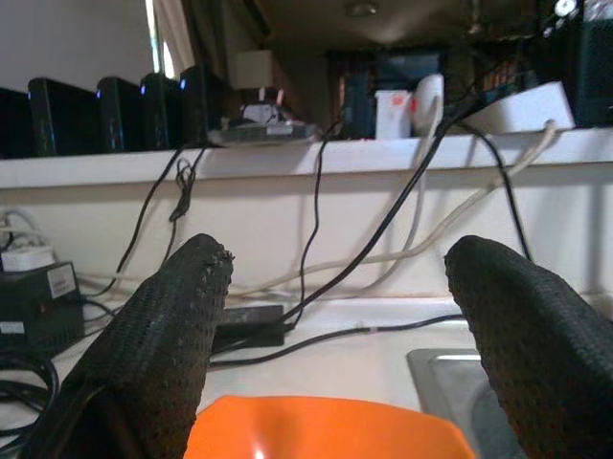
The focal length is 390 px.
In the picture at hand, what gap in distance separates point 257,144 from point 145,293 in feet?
1.275

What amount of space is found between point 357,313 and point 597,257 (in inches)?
12.01

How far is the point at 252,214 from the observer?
516 mm

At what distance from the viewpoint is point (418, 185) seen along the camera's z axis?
48.3 cm

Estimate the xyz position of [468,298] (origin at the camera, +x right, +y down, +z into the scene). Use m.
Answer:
(0.038, 0.016, 0.091)

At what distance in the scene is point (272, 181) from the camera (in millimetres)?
507

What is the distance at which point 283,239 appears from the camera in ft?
1.693

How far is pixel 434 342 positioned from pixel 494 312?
412 mm

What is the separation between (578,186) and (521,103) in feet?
0.469

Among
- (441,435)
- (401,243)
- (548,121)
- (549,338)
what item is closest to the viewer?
(549,338)

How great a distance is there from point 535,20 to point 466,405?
0.634 metres

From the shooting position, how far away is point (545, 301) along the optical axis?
0.068 m

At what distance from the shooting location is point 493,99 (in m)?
0.435

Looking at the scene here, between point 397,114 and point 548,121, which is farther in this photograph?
point 397,114

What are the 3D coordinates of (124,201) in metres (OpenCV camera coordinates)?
(-0.258, -0.044, 0.539)

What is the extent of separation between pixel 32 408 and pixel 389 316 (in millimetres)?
399

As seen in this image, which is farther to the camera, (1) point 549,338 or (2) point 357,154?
(2) point 357,154

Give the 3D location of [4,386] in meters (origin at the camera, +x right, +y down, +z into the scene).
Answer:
(-0.305, 0.154, 0.387)

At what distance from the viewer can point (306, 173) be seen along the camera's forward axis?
1.555 ft

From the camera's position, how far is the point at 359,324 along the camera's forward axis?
50.3 cm

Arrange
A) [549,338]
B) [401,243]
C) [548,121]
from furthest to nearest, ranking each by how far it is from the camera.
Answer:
[401,243], [548,121], [549,338]

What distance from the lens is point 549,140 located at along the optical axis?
39.1 centimetres
